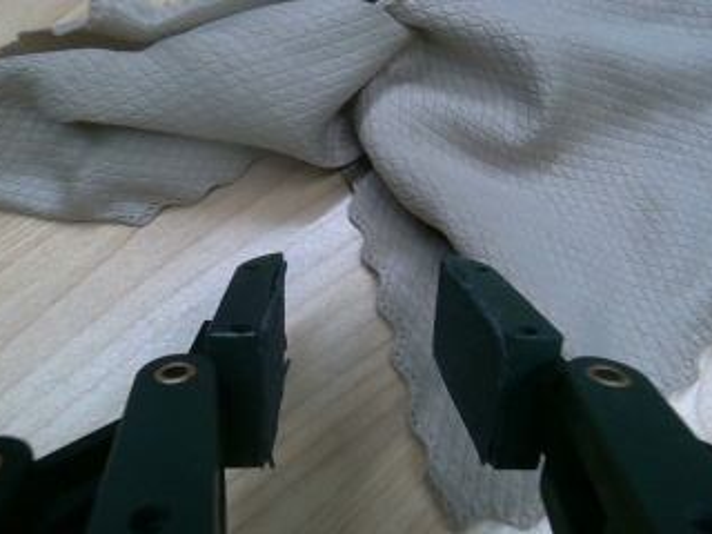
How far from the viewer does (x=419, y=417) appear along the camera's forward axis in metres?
0.110

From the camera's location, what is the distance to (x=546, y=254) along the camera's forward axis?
112 mm

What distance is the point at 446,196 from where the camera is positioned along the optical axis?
10.8 centimetres

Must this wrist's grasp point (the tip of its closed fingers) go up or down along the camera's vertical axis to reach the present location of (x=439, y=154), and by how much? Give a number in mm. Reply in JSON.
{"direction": "up", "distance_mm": 34}

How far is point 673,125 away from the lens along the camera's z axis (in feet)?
0.468

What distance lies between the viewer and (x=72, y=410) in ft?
0.349

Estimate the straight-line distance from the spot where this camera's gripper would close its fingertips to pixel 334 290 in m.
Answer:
0.010

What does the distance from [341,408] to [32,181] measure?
0.332ft

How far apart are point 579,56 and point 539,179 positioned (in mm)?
34

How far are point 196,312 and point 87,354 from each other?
0.028 meters

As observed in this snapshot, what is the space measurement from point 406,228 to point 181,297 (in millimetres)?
59

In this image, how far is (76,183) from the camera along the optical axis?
12.2cm

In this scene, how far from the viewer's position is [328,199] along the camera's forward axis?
0.131 metres

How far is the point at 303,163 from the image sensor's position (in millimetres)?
136

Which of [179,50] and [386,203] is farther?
[386,203]

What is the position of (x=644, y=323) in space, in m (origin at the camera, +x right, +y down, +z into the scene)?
(0.069, 0.014, 0.122)

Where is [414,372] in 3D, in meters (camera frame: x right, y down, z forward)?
(0.014, 0.025, 0.114)

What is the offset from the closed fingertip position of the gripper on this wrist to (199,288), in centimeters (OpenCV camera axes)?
(-4.0, -0.1, 0.7)

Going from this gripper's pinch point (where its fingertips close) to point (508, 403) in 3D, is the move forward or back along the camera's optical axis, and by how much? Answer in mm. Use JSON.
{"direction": "back", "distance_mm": 41}

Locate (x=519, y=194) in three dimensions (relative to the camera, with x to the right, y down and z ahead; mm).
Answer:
(39, -17, 120)

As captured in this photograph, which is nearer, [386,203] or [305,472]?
[305,472]

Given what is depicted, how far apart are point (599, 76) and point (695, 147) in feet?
0.125

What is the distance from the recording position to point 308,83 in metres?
0.117
